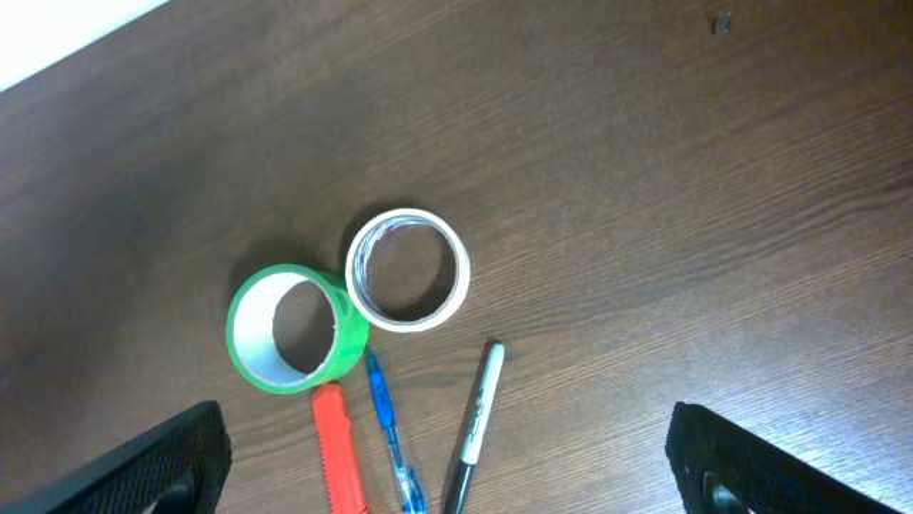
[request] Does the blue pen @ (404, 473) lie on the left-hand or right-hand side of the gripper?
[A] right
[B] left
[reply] [B] left
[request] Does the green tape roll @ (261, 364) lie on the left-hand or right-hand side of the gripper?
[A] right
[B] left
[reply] [B] left
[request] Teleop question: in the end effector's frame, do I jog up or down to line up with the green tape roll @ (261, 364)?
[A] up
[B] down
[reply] [B] down
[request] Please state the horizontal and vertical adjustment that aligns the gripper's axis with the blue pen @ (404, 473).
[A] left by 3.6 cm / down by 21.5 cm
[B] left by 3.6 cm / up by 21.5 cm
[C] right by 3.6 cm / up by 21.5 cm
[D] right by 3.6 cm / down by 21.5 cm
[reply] [A] left by 3.6 cm / down by 21.5 cm
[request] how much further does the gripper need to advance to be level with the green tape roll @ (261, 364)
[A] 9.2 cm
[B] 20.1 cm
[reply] [B] 20.1 cm
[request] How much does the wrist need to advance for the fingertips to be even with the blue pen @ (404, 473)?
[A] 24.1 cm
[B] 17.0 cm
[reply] [B] 17.0 cm
